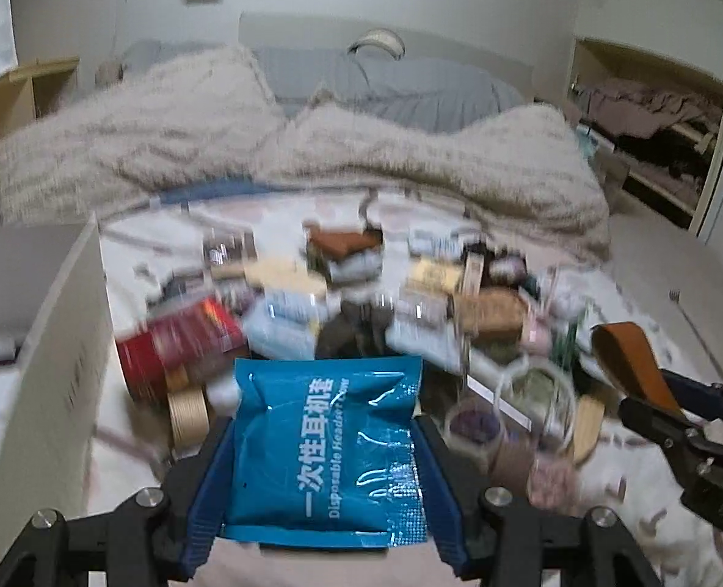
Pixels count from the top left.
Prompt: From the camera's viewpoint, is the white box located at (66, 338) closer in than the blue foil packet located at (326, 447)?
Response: No

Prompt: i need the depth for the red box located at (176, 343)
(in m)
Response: 0.228 m

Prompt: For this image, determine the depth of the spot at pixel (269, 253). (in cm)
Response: 44.9 cm

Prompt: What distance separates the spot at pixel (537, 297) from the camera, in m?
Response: 0.406 m

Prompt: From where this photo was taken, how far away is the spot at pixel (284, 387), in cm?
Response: 11.4 cm

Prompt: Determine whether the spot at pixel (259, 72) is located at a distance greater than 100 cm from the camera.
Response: No

